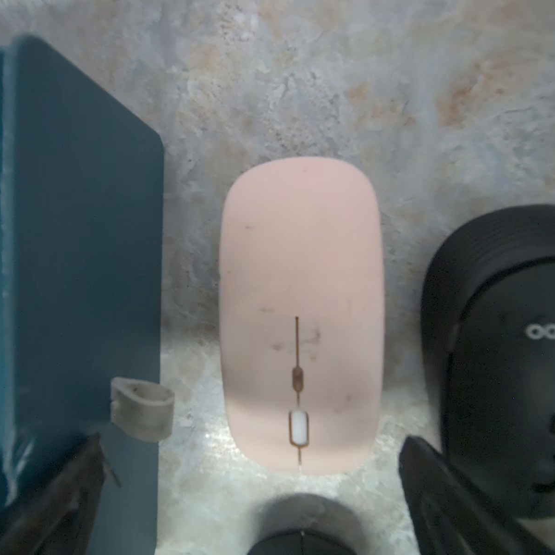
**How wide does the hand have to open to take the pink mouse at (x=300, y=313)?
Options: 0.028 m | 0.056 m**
0.056 m

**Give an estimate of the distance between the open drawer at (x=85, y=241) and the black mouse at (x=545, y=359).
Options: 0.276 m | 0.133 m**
0.133 m

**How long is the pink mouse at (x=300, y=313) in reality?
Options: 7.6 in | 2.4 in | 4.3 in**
4.3 in

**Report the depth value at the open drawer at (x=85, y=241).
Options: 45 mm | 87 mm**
87 mm

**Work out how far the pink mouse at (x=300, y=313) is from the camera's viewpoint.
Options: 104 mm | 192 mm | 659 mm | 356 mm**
104 mm

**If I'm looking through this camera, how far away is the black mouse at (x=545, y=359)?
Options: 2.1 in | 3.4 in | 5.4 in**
3.4 in

